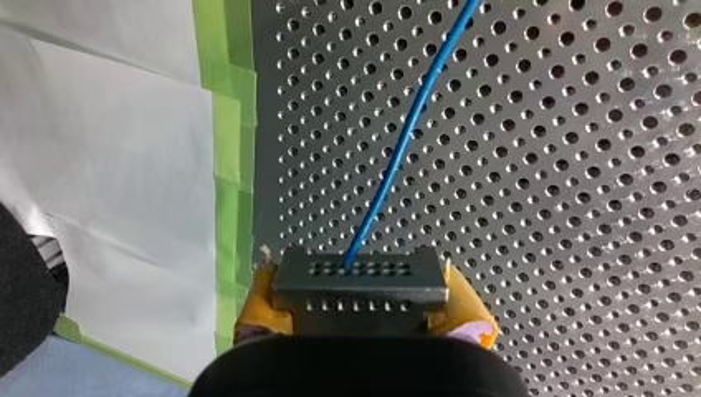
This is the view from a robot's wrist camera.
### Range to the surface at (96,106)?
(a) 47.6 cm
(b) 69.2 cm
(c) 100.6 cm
(a) 47.6 cm

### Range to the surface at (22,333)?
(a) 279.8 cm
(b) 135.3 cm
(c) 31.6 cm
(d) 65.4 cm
(d) 65.4 cm

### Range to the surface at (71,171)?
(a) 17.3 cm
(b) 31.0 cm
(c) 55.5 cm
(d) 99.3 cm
(c) 55.5 cm

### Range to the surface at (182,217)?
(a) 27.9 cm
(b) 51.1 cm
(b) 51.1 cm

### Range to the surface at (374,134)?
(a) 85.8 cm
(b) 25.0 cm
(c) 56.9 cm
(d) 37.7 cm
(d) 37.7 cm

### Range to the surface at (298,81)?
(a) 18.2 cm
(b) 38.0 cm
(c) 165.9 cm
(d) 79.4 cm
(b) 38.0 cm

